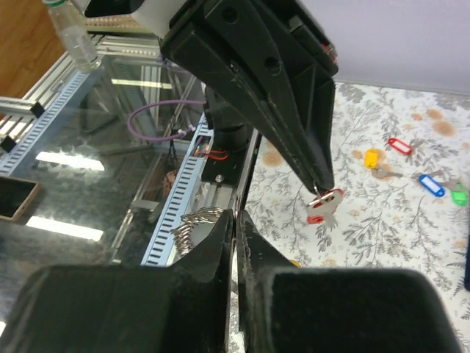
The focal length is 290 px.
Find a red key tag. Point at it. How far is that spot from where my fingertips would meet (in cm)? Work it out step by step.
Where the fingertips would meet: at (236, 215), depth ≈ 14.9 cm
Red key tag: at (397, 143), depth ≈ 55.6 cm
Ahead = object depth − fingertip depth = 55.6 − 14.9 = 40.7 cm
Right of the fingertips ≈ 31.3 cm
Down from the fingertips ≈ -8.9 cm
Distance = √(ahead² + right² + down²) = √(40.7² + 31.3² + (-8.9)²) = 52.1 cm
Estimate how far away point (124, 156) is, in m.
0.580
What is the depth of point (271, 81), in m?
0.157
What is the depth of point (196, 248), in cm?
9.4
